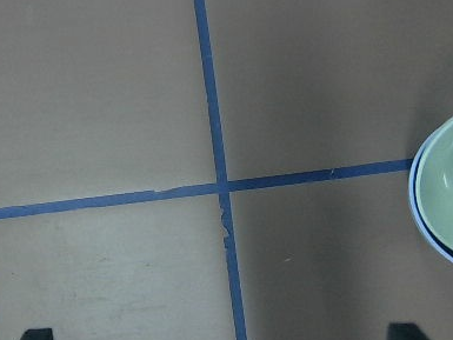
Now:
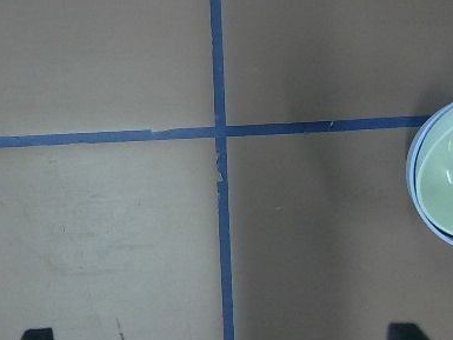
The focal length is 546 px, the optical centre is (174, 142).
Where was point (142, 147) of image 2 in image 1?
[147, 208]
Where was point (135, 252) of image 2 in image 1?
[147, 314]
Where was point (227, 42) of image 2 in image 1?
[222, 99]
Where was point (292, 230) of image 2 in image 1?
[303, 280]
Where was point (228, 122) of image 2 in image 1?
[230, 178]
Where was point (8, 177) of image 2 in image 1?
[17, 246]
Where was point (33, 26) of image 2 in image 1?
[33, 98]
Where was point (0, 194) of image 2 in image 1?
[10, 264]
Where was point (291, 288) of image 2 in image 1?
out of view
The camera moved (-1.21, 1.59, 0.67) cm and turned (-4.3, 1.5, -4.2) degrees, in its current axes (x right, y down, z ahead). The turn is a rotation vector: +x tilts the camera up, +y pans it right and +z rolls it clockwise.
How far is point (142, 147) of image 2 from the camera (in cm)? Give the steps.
Match in image 1: (147, 208)
Lens distortion: small
Without the rotation = (147, 208) rotated by (4.3, -1.5, 4.2) degrees = (130, 164)
Shift in y = 164 - 147 = 17 px
Pixels from centre = 164 - 142 = 22 px
Depth = (focal length * move down - pixels from centre * move ahead) / shift = (546 * 1.59 - 22 * 0.67) / 17 = (868.14 - 14.74) / 17 = 853.4 / 17 = 50.2 cm
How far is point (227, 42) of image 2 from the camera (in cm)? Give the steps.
Match in image 1: (222, 99)
Lens distortion: small
Without the rotation = (222, 99) rotated by (4.3, -1.5, 4.2) degrees = (213, 61)
Shift in y = 61 - 42 = 19 px
Pixels from centre = 61 - 142 = -81 px
Depth = (focal length * move down - pixels from centre * move ahead) / shift = (546 * 1.59 - (-81) * 0.67) / 19 = (868.14 - (-54.27)) / 19 = 922.41 / 19 = 48.5 cm
